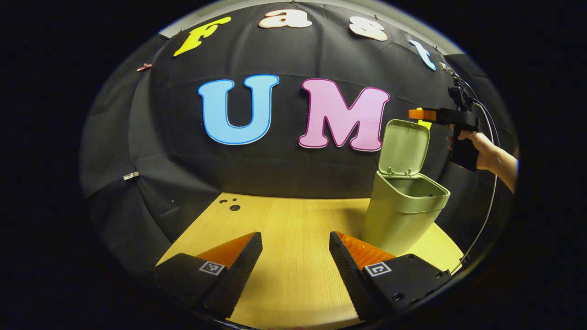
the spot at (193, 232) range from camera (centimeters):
42
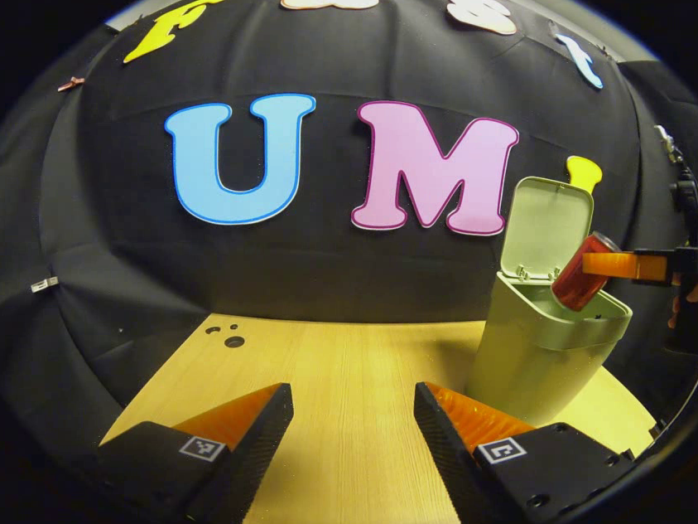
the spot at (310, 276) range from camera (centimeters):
61
